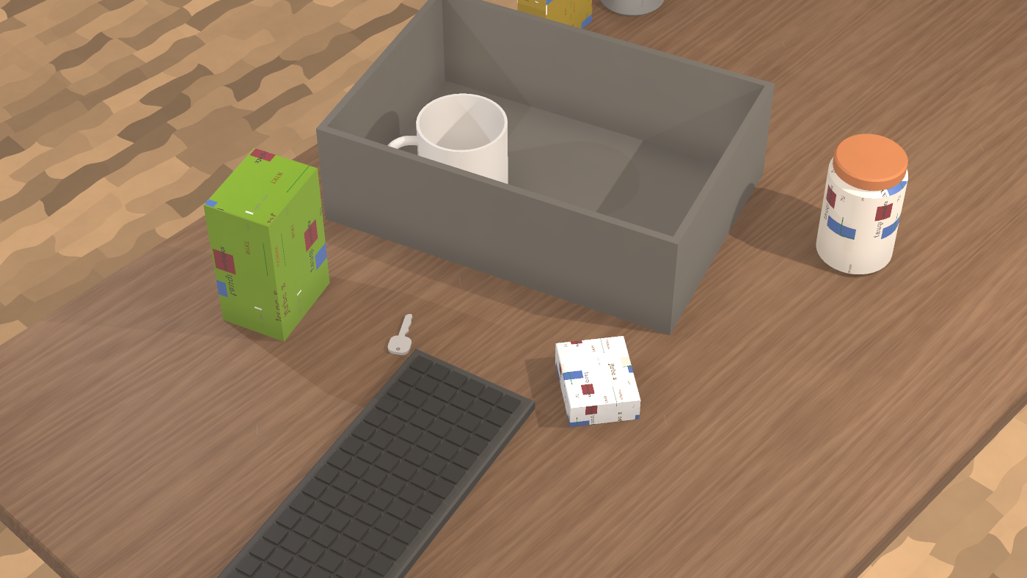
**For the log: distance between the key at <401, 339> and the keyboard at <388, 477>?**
0.18 meters

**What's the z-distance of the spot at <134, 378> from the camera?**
1.64 meters

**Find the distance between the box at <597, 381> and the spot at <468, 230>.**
0.22 meters

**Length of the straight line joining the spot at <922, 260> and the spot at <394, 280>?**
0.53 meters

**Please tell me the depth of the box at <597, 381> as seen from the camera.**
1.60 meters

